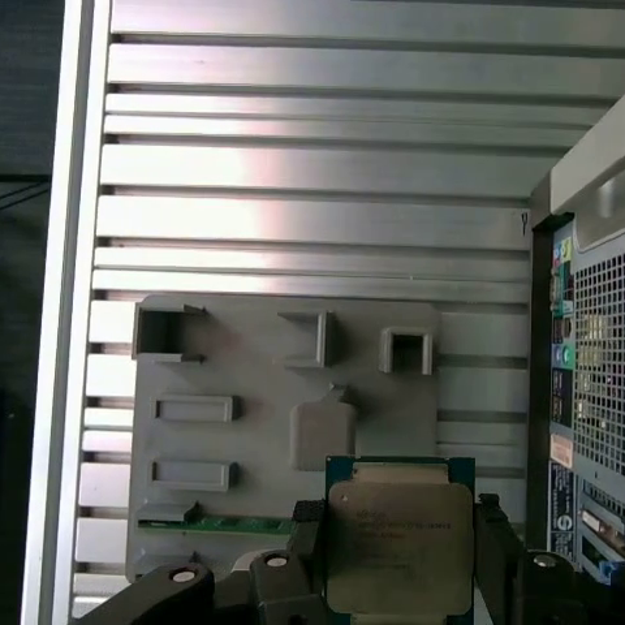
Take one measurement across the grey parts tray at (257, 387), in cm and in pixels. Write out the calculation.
Actual size: about 21.1 cm
Edges: (134, 435), (435, 444)
Size in pixels = sqrt((435 - 134)^2 + (444 - 435)^2) = 301 px
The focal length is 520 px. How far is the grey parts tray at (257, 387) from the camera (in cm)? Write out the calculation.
Distance from the camera = focal length * actual size / size in pixels = 520 * 21.1 / 301 = 36.5 cm
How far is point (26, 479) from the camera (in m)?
1.18
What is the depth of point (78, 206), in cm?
38.4
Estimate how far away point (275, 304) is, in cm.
36.8
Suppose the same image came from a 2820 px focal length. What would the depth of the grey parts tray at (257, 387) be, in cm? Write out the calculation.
Distance from the camera = focal length * actual size / size in pixels = 2820 * 21.1 / 301 = 197.7 cm
